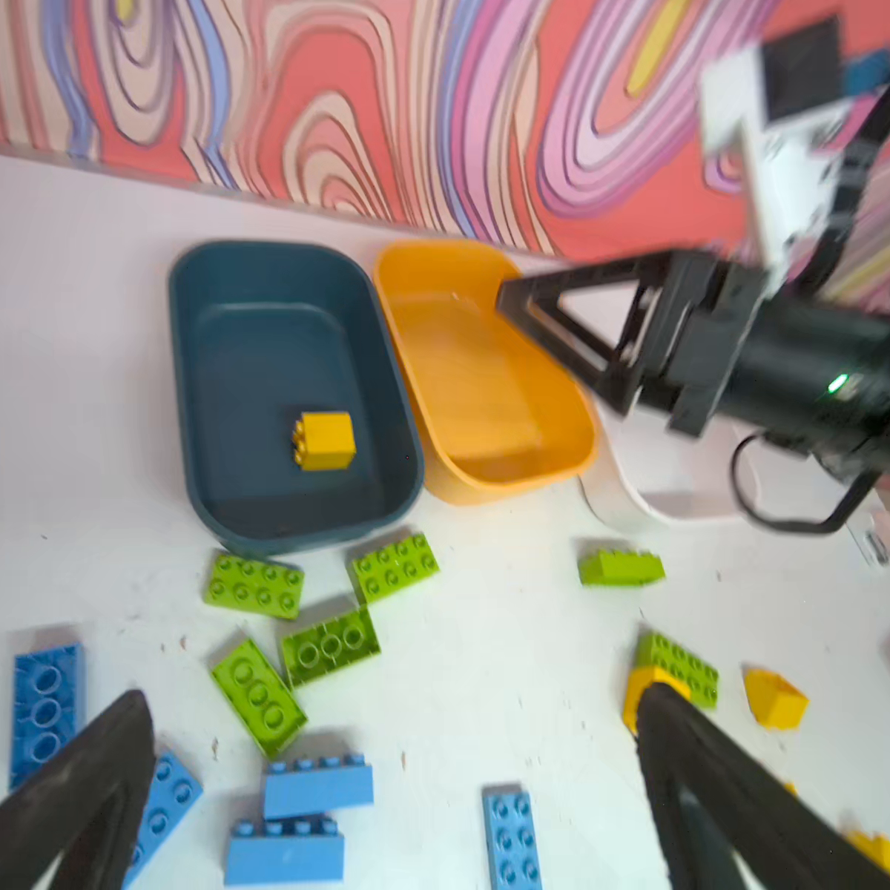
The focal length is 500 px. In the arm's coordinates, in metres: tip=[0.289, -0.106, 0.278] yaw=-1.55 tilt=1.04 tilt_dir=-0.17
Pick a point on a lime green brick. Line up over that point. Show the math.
Lime green brick: at (274, 718)
Going straight down, the gripper lands at: (252, 752)
Error right in the picture ≈ 0.010 m
Error up in the picture ≈ 0.017 m
Picture right, in the arm's axes = (cos(yaw), sin(yaw)) = (cos(-1.55), sin(-1.55)) = (0.021, -1.000)
Picture up, in the arm's axes = (-sin(yaw), cos(yaw)) = (1.000, 0.021)
Move = error right · picture right + error up · picture up = 0.010 · (0.021, -1.000) + 0.017 · (1.000, 0.021) = (0.017, -0.010) m
Goal = tip + move = (0.289, -0.106) + (0.017, -0.010) = (0.306, -0.116) m
Length of the move = √(0.017² + (-0.010)²) = 0.01972 m
Already lined up (within 0.02 m)? 0.01972 < 0.02, so yes
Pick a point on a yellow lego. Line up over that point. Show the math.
Yellow lego: at (322, 437)
Going straight down, the gripper lands at: (252, 752)
Error right in the picture ≈ 0.023 m
Error up in the picture ≈ 0.197 m
Picture right, in the arm's axes = (cos(yaw), sin(yaw)) = (cos(-1.55), sin(-1.55)) = (0.021, -1.000)
Picture up, in the arm's axes = (-sin(yaw), cos(yaw)) = (1.000, 0.021)
Move = error right · picture right + error up · picture up = 0.023 · (0.021, -1.000) + 0.197 · (1.000, 0.021) = (0.197, -0.019) m
Goal = tip + move = (0.289, -0.106) + (0.197, -0.019) = (0.486, -0.125) m
Length of the move = √(0.197² + (-0.019)²) = 0.198 m
Already lined up (within 0.02 m)? 0.198 ≥ 0.02, so no
